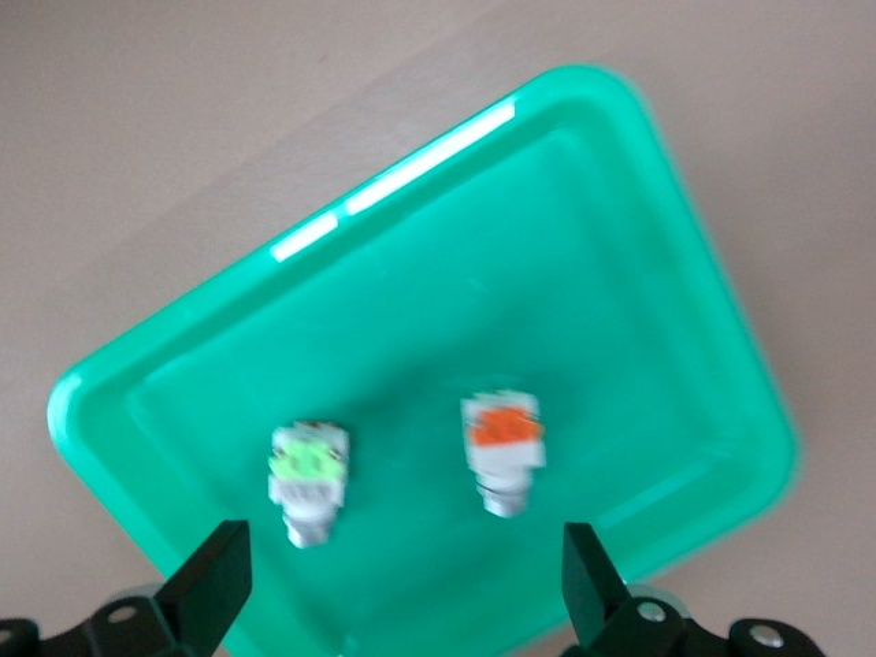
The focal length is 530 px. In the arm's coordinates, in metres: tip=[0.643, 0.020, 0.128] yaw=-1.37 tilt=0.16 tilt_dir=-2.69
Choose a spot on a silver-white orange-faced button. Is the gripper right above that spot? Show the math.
Silver-white orange-faced button: pixel (505, 444)
Spot straight below the gripper: (413, 387)
Offset right in the image ≈ 0.047 m
Offset up in the image ≈ -0.022 m
Image right, in the arm's axes = (cos(yaw), sin(yaw)) = (cos(-1.37), sin(-1.37)) = (0.199, -0.980)
Image up, in the arm's axes = (-sin(yaw), cos(yaw)) = (0.980, 0.199)
Move = offset right · image right + offset up · image up = 0.047 · (0.199, -0.980) + (-0.022) · (0.980, 0.199) = (-0.012, -0.050) m
Goal = tip + move = (0.643, 0.020) + (-0.012, -0.050) = (0.631, -0.030) m
Distance to move = √((-0.012)² + (-0.050)²) = 0.051 m
Lined up (within 0.02 m)? 0.051 ≥ 0.02, so no
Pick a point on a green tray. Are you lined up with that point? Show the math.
Green tray: pixel (412, 164)
Spot straight below the gripper: (413, 387)
Offset right in the image ≈ 0.002 m
Offset up in the image ≈ 0.117 m
Image right, in the arm's axes = (cos(yaw), sin(yaw)) = (cos(-1.37), sin(-1.37)) = (0.199, -0.980)
Image up, in the arm's axes = (-sin(yaw), cos(yaw)) = (0.980, 0.199)
Move = offset right · image right + offset up · image up = 0.002 · (0.199, -0.980) + 0.117 · (0.980, 0.199) = (0.115, 0.021) m
Goal = tip + move = (0.643, 0.020) + (0.115, 0.021) = (0.758, 0.041) m
Distance to move = √(0.115² + 0.021²) = 0.117 m
Lined up (within 0.02 m)? 0.117 ≥ 0.02, so no
